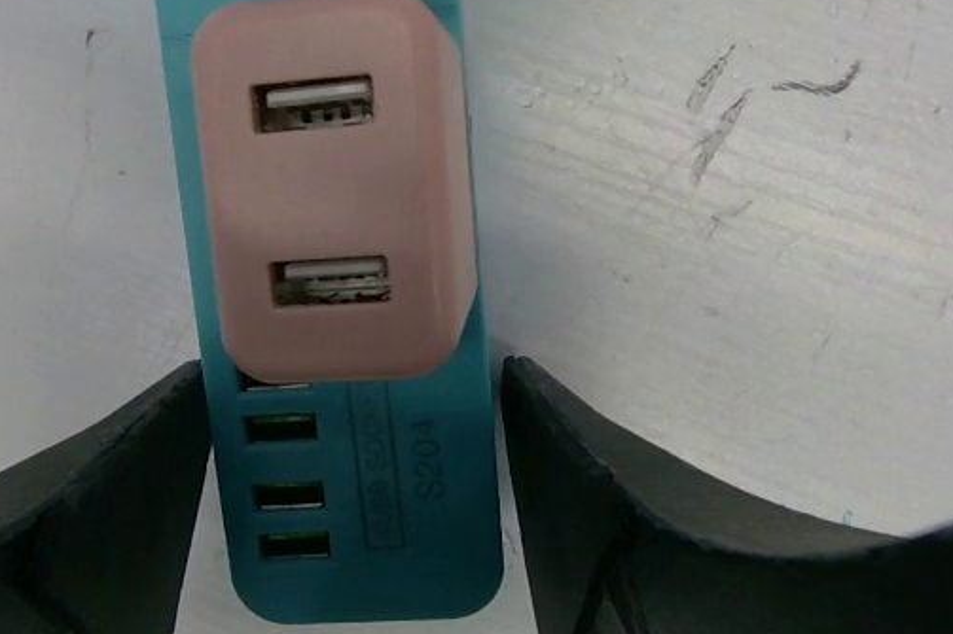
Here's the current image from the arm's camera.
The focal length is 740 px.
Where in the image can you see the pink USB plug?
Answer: 336,188
